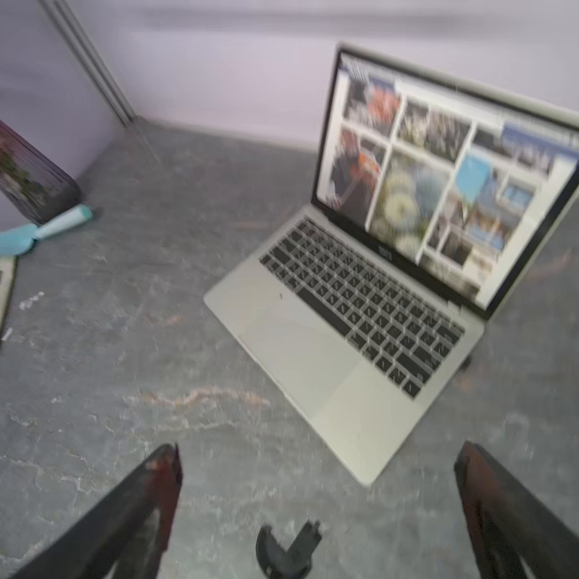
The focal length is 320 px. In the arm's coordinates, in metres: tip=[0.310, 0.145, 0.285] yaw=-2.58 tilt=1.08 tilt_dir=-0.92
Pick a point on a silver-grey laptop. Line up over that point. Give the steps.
Silver-grey laptop: pixel (302, 351)
Going straight down, the gripper lands at: (359, 506)
Error right in the picture ≈ -0.059 m
Error up in the picture ≈ 0.149 m
Picture right, in the arm's axes = (cos(yaw), sin(yaw)) = (cos(-2.58), sin(-2.58)) = (-0.846, -0.533)
Picture up, in the arm's axes = (-sin(yaw), cos(yaw)) = (0.533, -0.846)
Move = error right × picture right + error up × picture up = -0.059 × (-0.846, -0.533) + 0.149 × (0.533, -0.846) = (0.129, -0.095) m
New position = tip + move = (0.310, 0.145) + (0.129, -0.095) = (0.439, 0.050) m
Distance to move = √(0.129² + (-0.095)²) = 0.160 m
Lined up to begin with (within 0.02 m)? 0.160 ≥ 0.02, so no
